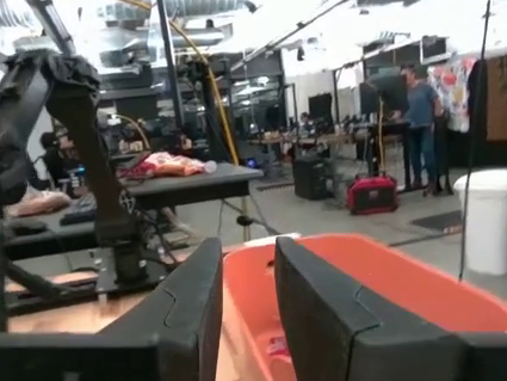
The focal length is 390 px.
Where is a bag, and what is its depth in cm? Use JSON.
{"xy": [373, 190], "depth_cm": 369.5}
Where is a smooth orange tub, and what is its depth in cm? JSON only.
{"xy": [450, 302], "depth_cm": 34.6}
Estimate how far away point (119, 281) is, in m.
0.685
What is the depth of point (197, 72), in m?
1.300
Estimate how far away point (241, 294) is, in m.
0.480
